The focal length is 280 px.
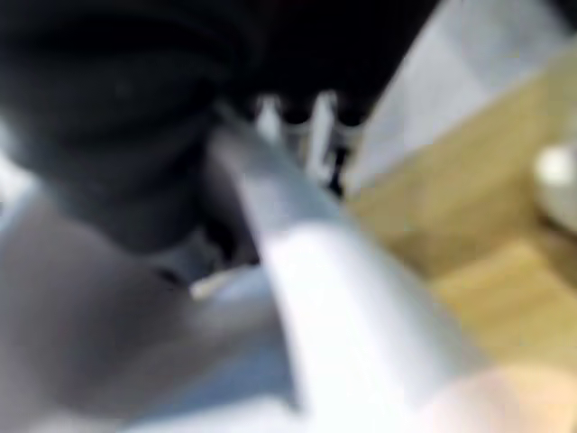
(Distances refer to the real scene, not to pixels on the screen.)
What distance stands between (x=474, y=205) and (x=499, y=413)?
0.082 meters

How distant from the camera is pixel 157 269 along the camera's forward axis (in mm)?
101

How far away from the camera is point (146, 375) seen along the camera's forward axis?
88 mm

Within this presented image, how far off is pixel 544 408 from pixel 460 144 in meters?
0.097

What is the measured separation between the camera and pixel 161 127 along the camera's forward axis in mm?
56

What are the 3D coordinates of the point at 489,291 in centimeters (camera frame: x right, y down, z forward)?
(7.7, 2.2, 10.3)

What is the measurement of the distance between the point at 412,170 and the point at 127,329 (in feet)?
0.425

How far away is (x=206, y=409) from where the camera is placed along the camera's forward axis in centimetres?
7.7

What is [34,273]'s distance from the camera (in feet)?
0.273

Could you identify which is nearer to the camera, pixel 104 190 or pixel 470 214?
pixel 104 190

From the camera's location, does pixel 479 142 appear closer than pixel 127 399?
No

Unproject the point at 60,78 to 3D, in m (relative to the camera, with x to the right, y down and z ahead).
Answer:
(-0.033, -0.023, 0.044)

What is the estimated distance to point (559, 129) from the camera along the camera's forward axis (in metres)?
0.102

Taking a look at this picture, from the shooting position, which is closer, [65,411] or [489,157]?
[65,411]

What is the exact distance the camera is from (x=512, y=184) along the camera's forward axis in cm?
10.7

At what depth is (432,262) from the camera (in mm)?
115

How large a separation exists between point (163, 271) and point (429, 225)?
0.107 metres

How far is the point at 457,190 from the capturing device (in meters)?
0.117

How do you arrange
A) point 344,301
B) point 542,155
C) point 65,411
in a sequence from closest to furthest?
point 344,301
point 65,411
point 542,155

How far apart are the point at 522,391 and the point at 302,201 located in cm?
9.5

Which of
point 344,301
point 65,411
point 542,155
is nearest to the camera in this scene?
point 344,301

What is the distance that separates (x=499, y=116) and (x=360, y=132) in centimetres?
6.6

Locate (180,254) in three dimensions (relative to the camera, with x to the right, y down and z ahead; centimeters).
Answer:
(-3.2, 0.8, 9.7)
